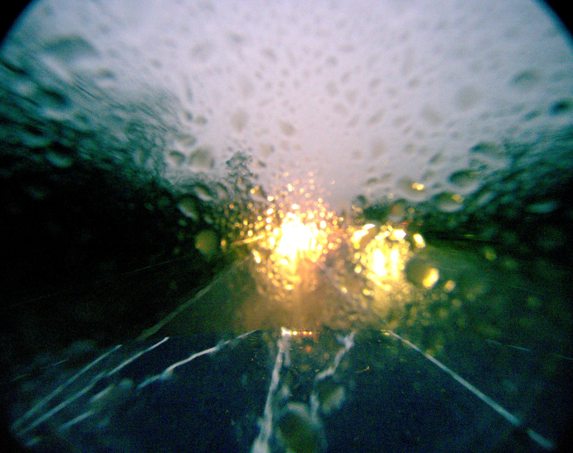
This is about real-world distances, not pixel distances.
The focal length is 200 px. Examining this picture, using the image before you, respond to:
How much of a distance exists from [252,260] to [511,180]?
181ft

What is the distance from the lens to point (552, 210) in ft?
84.6

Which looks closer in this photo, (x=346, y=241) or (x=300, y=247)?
(x=300, y=247)

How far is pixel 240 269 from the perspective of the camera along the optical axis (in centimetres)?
819

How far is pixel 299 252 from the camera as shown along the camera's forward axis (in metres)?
12.6

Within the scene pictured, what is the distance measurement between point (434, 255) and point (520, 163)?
52904mm

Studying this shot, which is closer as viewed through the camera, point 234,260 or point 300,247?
point 234,260

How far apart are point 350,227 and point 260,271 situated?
31.6m

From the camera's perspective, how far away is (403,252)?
37.4 ft

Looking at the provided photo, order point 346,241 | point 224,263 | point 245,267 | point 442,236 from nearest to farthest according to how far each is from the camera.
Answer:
point 245,267 → point 224,263 → point 442,236 → point 346,241

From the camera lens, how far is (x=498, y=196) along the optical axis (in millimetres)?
39730

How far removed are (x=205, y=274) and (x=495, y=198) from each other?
5765 cm

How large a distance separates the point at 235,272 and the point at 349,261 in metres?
4.98

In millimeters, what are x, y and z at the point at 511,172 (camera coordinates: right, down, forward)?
(43789, -11049, 39322)

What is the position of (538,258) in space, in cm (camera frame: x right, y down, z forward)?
(955, 111, 766)

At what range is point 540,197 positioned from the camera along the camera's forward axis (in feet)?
101

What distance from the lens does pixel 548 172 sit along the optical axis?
23936 millimetres

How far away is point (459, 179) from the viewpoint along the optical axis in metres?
48.7

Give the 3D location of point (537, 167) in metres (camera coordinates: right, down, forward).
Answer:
(33.45, -8.16, 26.97)

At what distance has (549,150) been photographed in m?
26.7

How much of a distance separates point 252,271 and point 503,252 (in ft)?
36.5

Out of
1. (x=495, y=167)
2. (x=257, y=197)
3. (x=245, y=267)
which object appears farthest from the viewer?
(x=257, y=197)

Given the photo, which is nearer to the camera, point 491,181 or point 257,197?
point 491,181
